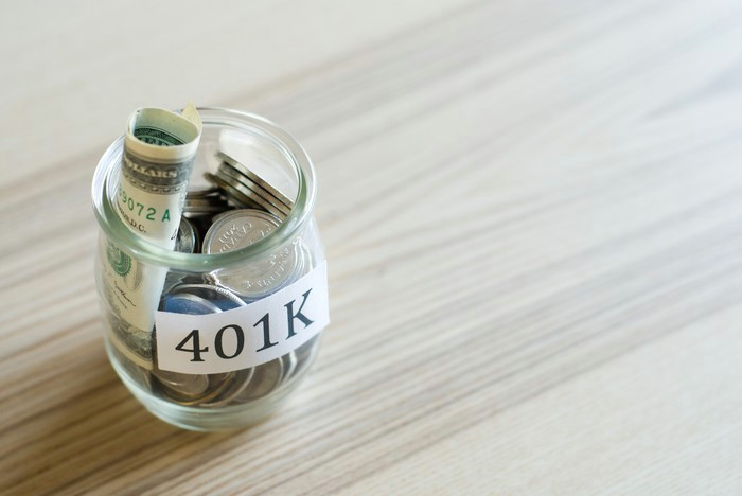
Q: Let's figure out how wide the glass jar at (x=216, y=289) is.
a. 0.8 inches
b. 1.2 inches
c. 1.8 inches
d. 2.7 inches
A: d
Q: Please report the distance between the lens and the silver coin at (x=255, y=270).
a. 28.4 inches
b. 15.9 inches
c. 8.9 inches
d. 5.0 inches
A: b
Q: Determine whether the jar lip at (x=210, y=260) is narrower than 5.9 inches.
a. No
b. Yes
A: b
